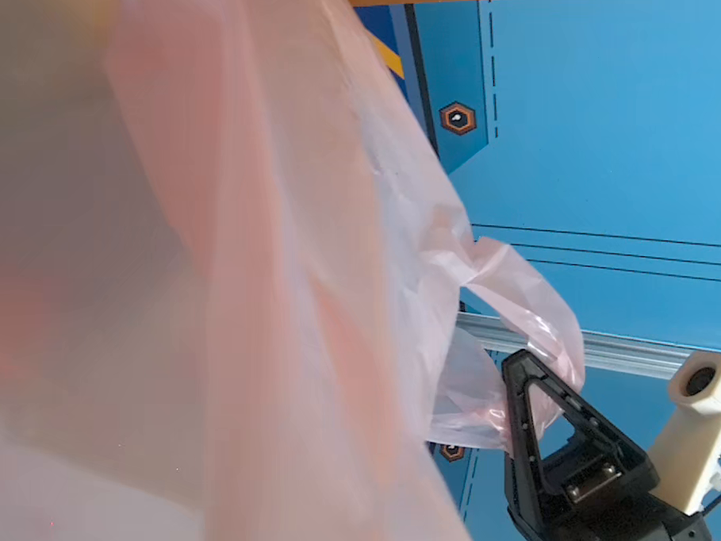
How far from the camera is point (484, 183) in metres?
0.72

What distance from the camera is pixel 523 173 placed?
0.69 meters

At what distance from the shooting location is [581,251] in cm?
75.8

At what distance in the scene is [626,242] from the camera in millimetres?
714

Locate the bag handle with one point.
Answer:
(535,331)

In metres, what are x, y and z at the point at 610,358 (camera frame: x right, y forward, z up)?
(0.435, 0.896, -0.145)

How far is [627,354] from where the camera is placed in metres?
0.88

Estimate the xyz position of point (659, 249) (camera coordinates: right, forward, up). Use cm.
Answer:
(40.0, 70.3, 2.4)

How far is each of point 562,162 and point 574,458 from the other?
0.45 meters

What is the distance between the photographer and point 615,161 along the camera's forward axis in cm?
62.3

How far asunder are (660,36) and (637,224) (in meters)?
0.25

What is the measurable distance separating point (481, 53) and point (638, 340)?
1.827 feet

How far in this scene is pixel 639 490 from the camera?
0.26 meters

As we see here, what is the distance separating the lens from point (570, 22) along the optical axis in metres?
0.52
